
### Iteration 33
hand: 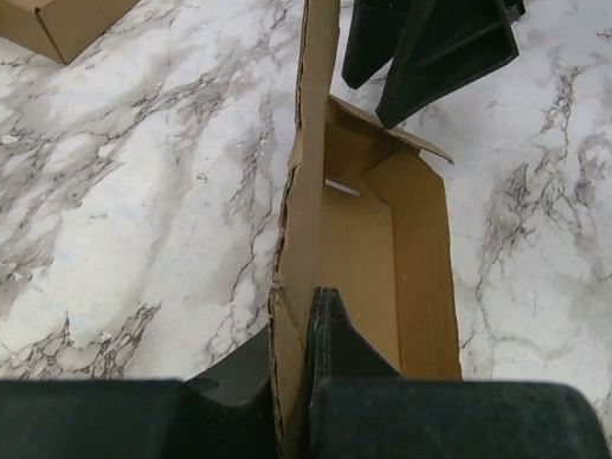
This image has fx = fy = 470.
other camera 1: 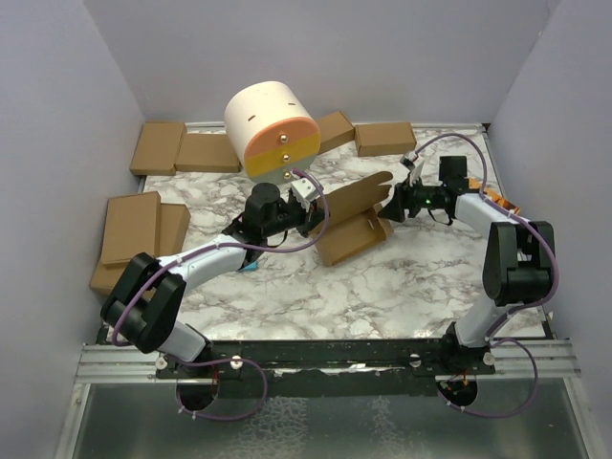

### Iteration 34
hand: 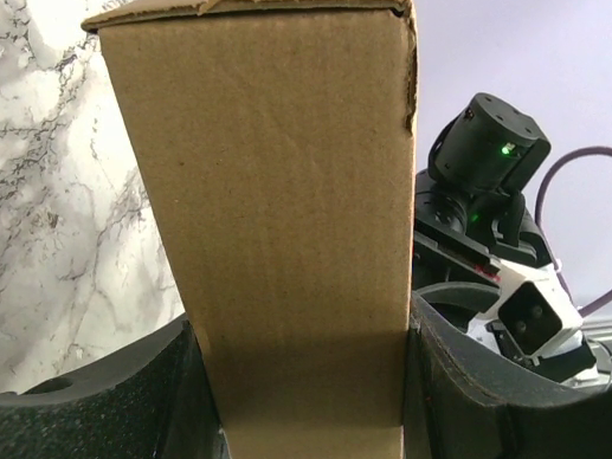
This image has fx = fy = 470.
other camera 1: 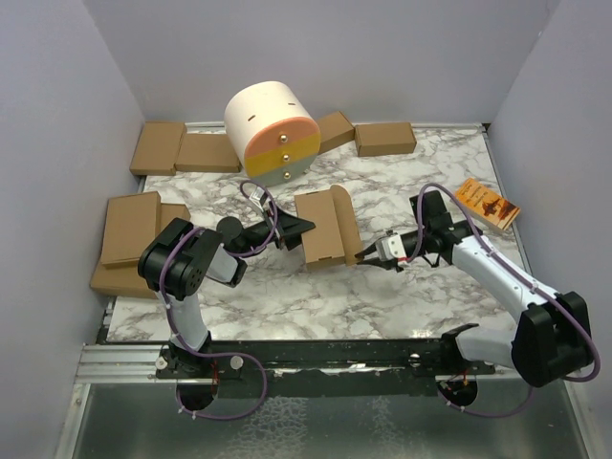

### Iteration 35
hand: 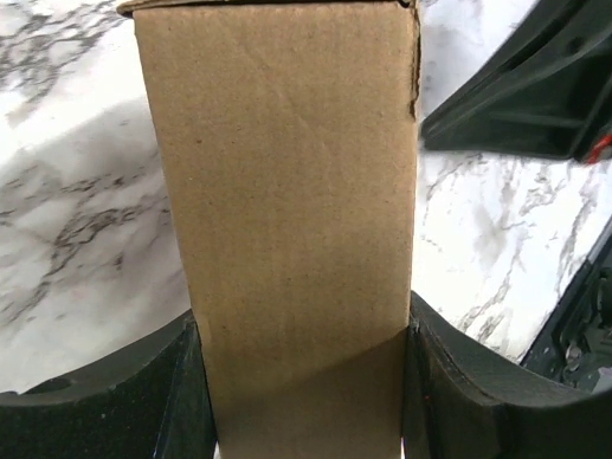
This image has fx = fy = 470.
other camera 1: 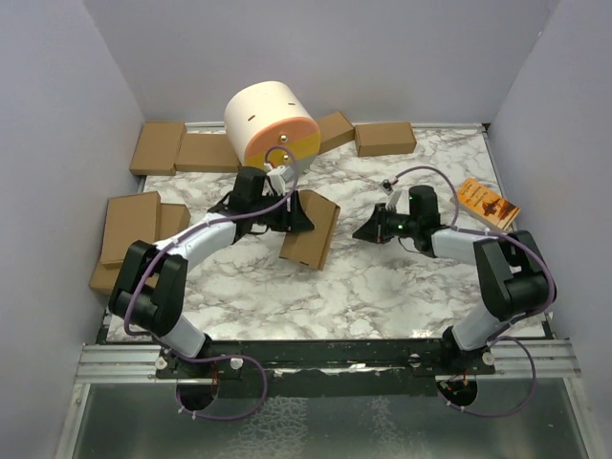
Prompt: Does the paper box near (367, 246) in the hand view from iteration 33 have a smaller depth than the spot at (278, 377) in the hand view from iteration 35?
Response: No

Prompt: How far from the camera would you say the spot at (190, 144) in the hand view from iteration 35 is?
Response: Roughly 8.7 centimetres

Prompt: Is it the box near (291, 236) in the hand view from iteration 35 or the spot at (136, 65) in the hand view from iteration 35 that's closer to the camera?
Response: The box near (291, 236) in the hand view from iteration 35

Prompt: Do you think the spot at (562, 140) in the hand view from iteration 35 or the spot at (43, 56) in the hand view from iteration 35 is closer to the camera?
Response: The spot at (43, 56) in the hand view from iteration 35

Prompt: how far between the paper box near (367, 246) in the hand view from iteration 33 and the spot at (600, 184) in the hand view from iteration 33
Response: Roughly 21.7 centimetres

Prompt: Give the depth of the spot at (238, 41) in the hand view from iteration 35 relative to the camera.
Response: Roughly 8.0 centimetres

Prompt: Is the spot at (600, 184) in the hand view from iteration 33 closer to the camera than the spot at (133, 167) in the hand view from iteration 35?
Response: No

